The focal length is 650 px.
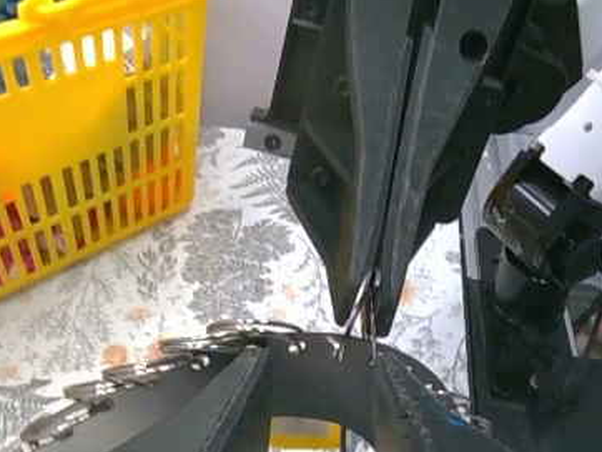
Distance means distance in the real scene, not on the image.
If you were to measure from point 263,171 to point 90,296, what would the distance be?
233 mm

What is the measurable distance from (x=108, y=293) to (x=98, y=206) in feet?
0.243

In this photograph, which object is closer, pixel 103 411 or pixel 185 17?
pixel 103 411

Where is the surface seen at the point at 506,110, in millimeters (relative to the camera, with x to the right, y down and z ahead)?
(99, -55, 316)

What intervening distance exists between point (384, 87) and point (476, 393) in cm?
38.2

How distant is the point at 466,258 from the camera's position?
61.3 cm

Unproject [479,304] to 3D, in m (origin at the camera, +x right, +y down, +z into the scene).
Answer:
(0.156, 0.069, 0.561)

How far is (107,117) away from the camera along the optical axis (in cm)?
51.3

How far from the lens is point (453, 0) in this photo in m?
0.176

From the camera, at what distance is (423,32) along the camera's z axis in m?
0.179

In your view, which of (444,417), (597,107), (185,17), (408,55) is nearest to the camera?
(444,417)

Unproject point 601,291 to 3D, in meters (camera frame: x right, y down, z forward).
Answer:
(0.268, 0.059, 0.569)

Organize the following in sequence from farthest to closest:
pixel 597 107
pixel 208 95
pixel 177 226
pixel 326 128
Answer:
pixel 208 95
pixel 177 226
pixel 597 107
pixel 326 128

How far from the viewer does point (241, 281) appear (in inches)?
22.81

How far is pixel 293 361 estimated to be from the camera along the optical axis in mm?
155

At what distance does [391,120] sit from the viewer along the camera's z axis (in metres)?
0.168

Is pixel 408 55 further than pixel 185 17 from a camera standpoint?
No

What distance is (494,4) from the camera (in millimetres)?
176

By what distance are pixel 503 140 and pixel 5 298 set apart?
1.817 feet

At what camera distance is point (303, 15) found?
8.06 inches

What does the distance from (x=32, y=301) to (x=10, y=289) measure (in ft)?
0.064

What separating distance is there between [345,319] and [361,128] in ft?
0.160

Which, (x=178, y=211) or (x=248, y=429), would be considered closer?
(x=248, y=429)
